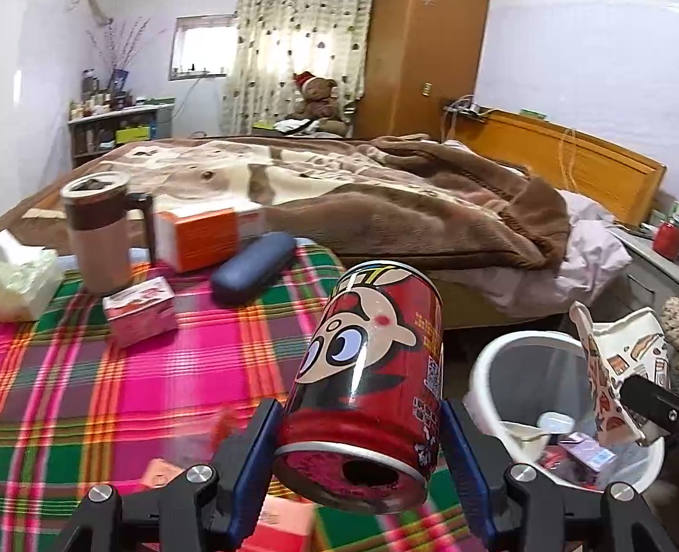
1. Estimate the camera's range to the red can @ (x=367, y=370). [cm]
The red can @ (x=367, y=370) sits about 10.1 cm away.
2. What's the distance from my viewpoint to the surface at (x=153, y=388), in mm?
The camera is 259 mm from the surface at (x=153, y=388).
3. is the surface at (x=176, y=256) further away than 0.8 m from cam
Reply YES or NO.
NO
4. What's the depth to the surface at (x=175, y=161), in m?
1.251 m or so.
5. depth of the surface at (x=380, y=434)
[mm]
86 mm, roughly.
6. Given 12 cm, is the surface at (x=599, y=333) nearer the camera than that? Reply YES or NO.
NO
